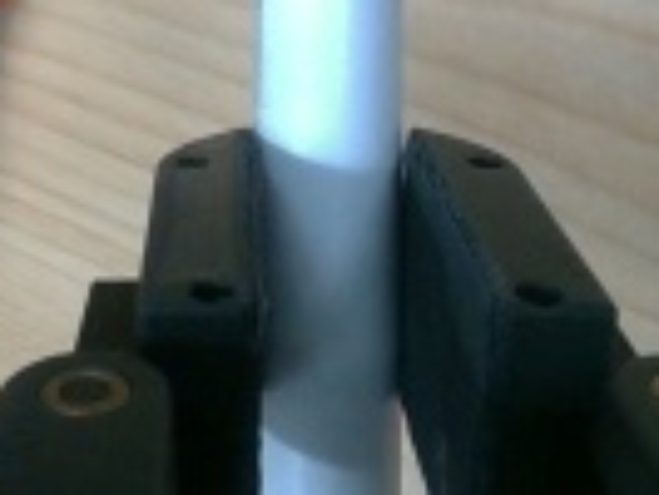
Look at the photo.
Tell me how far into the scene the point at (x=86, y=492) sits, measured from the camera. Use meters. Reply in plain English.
The estimated depth of the point at (x=86, y=492) from the camera is 0.063 m.

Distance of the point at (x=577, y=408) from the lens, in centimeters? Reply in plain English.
The depth of the point at (x=577, y=408) is 7.9 cm.

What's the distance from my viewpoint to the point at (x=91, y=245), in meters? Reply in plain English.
The point at (x=91, y=245) sits 0.198 m from the camera.

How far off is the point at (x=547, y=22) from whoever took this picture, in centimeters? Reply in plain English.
The depth of the point at (x=547, y=22) is 18.4 cm.

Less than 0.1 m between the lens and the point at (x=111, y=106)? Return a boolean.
false

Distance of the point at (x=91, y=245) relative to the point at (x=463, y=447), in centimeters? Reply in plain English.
The point at (x=463, y=447) and the point at (x=91, y=245) are 12.9 cm apart.

